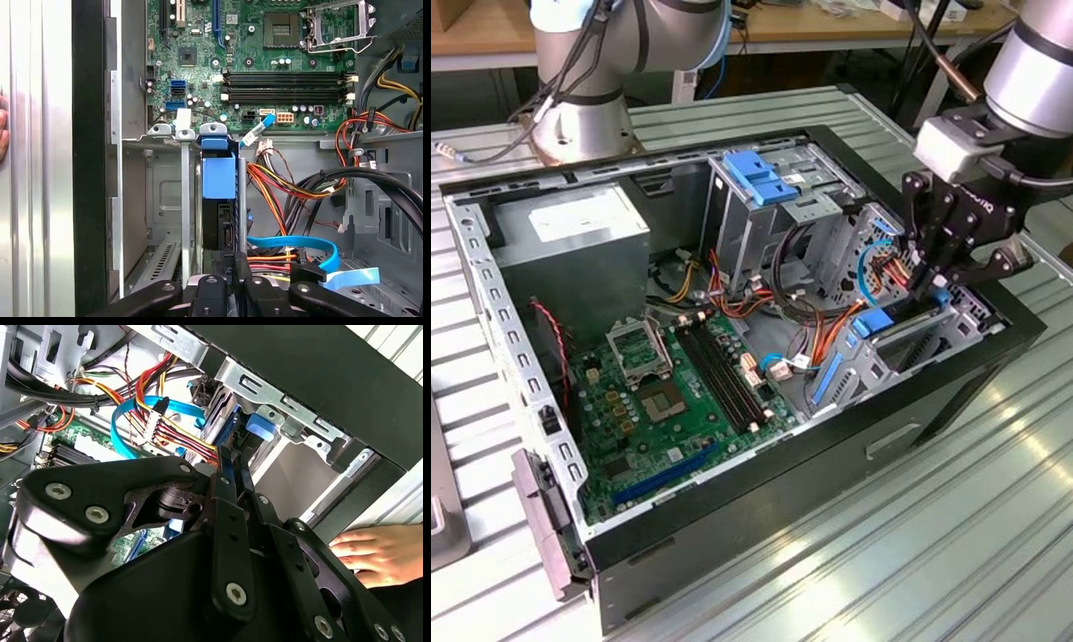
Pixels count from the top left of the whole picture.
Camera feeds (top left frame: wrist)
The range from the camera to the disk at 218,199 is 6.8 inches.
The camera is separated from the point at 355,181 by 10.5 inches.
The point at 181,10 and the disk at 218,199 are 9.4 inches apart.
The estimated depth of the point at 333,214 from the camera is 12.8 inches.
